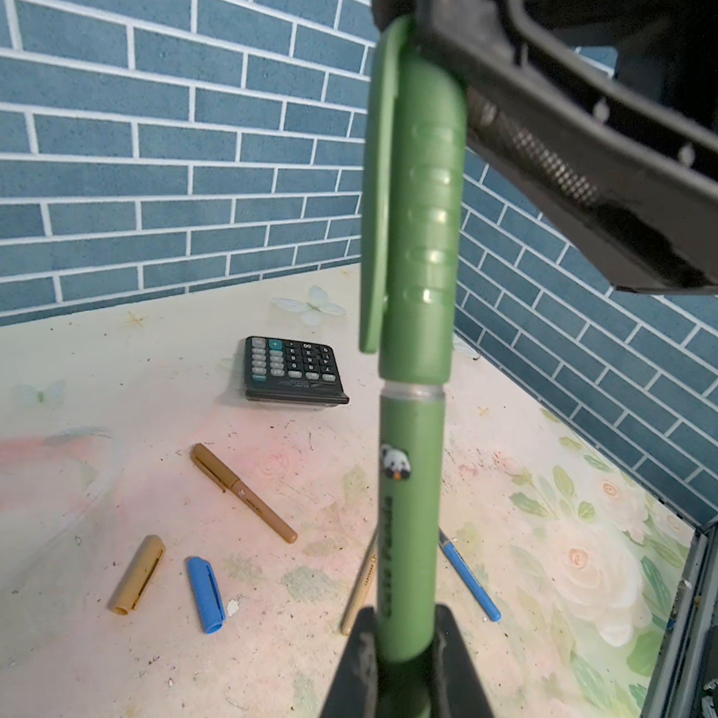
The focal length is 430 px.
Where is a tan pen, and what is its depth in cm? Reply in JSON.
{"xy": [208, 462], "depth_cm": 43.7}
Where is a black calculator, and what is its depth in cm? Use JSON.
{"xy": [290, 368], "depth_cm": 55.1}
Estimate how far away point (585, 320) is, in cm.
71.1
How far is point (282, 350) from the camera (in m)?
0.576
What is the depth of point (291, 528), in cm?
42.6
